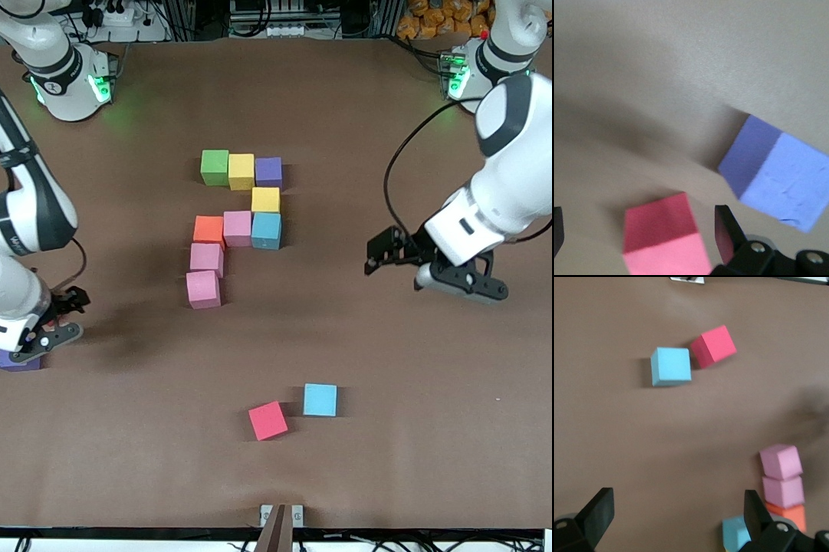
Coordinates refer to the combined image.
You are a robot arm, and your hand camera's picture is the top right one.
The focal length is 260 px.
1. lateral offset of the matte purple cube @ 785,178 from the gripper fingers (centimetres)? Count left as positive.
-10.2
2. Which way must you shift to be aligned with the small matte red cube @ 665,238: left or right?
right
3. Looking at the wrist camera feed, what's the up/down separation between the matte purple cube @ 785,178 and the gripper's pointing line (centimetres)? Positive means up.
+1.3
